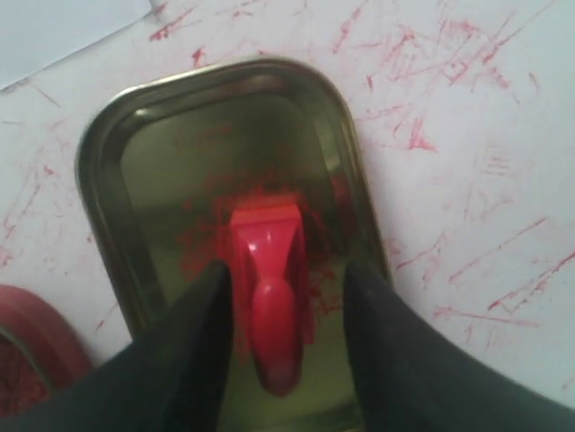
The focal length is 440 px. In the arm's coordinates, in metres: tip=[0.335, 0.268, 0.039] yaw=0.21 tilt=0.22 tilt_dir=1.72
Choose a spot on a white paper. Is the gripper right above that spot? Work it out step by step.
White paper: pixel (42, 31)
Going straight down, the gripper lands at: (284, 315)
Offset right in the image ≈ -0.074 m
Offset up in the image ≈ 0.078 m
Image right, in the arm's axes = (cos(yaw), sin(yaw)) = (cos(0.21), sin(0.21)) = (0.978, 0.208)
Image up, in the arm's axes = (-sin(yaw), cos(yaw)) = (-0.208, 0.978)
Move = offset right × image right + offset up × image up = -0.074 × (0.978, 0.208) + 0.078 × (-0.208, 0.978) = (-0.089, 0.061) m
New position = tip + move = (0.335, 0.268) + (-0.089, 0.061) = (0.246, 0.329) m
Length of the move = √((-0.089)² + 0.061²) = 0.108 m
Lined up (within 0.02 m)? 0.108 ≥ 0.02, so no
